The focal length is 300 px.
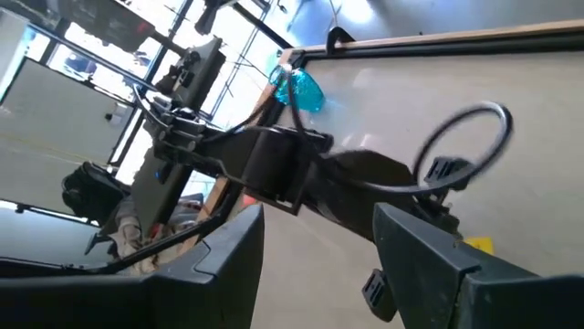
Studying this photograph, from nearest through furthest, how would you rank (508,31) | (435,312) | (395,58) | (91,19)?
(435,312), (508,31), (395,58), (91,19)

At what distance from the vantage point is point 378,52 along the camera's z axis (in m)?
0.597

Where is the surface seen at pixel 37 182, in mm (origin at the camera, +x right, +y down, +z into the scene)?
(-2229, 154, 2508)

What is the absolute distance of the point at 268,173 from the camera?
0.279 metres

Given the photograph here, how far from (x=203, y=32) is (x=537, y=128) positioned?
8.472ft

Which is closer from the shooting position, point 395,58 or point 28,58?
point 395,58

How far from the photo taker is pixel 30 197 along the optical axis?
2.516m

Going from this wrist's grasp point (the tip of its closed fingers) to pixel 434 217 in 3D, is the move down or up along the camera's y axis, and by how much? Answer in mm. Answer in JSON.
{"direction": "down", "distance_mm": 24}

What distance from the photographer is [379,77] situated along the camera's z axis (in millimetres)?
576

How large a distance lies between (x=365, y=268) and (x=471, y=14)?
1.635m

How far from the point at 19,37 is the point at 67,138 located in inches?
37.93

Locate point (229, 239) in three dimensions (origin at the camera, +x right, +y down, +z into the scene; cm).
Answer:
(-1.7, 1.9, 7.4)

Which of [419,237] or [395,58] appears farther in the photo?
[395,58]

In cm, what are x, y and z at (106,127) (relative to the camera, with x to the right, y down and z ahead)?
(-177.0, -34.0, 271.1)

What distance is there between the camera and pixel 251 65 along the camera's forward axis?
332.6 cm

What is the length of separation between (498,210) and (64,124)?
10.360 feet

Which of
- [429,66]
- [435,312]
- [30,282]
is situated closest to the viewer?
[30,282]

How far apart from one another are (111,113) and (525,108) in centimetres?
312.6

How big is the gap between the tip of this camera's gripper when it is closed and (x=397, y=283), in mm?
34

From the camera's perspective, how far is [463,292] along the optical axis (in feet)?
0.192

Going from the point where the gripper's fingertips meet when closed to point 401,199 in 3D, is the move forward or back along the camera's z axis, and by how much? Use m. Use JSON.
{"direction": "forward", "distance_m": 0.111}

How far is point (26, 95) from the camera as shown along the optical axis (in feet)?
7.771

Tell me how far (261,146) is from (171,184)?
912 mm

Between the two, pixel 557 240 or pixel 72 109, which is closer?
pixel 557 240

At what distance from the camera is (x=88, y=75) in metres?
2.818

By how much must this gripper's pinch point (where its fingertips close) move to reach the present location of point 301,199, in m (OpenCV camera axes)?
(-0.007, 0.013, 0.157)

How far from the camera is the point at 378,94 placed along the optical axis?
560 mm
